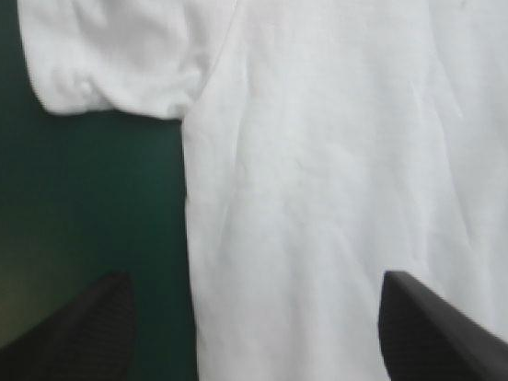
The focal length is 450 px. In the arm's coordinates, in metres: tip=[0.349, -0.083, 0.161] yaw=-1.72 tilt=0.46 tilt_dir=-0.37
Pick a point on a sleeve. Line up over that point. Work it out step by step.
Sleeve: pixel (133, 49)
Spot straight below the gripper: (241, 273)
Gap right in the picture ≈ -0.044 m
Gap up in the picture ≈ 0.098 m
Picture right, in the arm's axes = (cos(yaw), sin(yaw)) = (cos(-1.72), sin(-1.72)) = (-0.149, -0.989)
Picture up, in the arm's axes = (-sin(yaw), cos(yaw)) = (0.989, -0.149)
Move = gap right · picture right + gap up · picture up = -0.044 · (-0.149, -0.989) + 0.098 · (0.989, -0.149) = (0.103, 0.029) m
New position = tip + move = (0.349, -0.083) + (0.103, 0.029) = (0.452, -0.054) m
Distance to move = √(0.103² + 0.029²) = 0.107 m
Lined up before the move (within 0.02 m)? 0.107 ≥ 0.02, so no
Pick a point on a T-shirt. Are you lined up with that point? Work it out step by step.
T-shirt: pixel (368, 123)
Spot straight below the gripper: (241, 273)
Gap right in the picture ≈ 0.060 m
Gap up in the picture ≈ 0.065 m
Picture right, in the arm's axes = (cos(yaw), sin(yaw)) = (cos(-1.72), sin(-1.72)) = (-0.149, -0.989)
Picture up, in the arm's axes = (-sin(yaw), cos(yaw)) = (0.989, -0.149)
Move = gap right · picture right + gap up · picture up = 0.060 · (-0.149, -0.989) + 0.065 · (0.989, -0.149) = (0.055, -0.069) m
New position = tip + move = (0.349, -0.083) + (0.055, -0.069) = (0.404, -0.152) m
Distance to move = √(0.055² + (-0.069)²) = 0.088 m
Lined up (within 0.02 m)? 0.088 ≥ 0.02, so no
